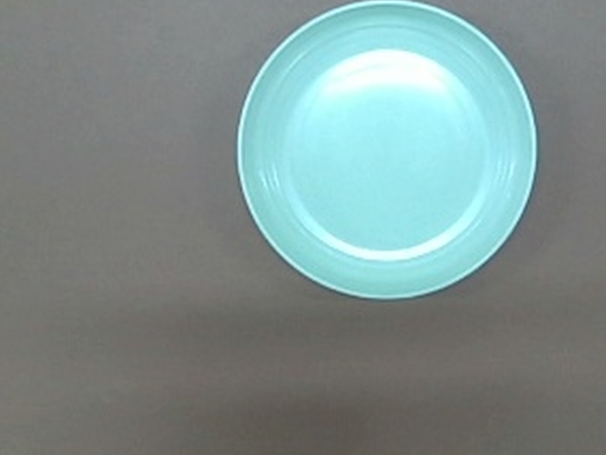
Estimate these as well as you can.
How far away does the spot at pixel (545,86) sit from the point where this was shot in cm? Roughly is fine. Number only.
56
Please determine how far apart the spot at pixel (556,205) and the spot at pixel (432,285) are. Give it in cm. Roughly is fine. Number only.
10
Estimate the distance between the camera and the spot at pixel (432,285). Give it in cm. Roughly is fine. Number only.
55
Is the spot at pixel (598,230) less than 120 cm from the camera? True or false?
true
Quick check: how far is the spot at pixel (545,86) from the spot at pixel (200,230) in cm? Roughly is fine. Number only.
26
i need the depth for the spot at pixel (556,205)
Give it in cm. Roughly is fine. Number only.
57
Estimate how far from the lens the spot at pixel (230,92) is. Give it in cm. Roughly is fine. Number only.
57
what is distance between the spot at pixel (156,230) and the spot at pixel (598,230)
Give it in cm. Roughly is fine. Number only.
31
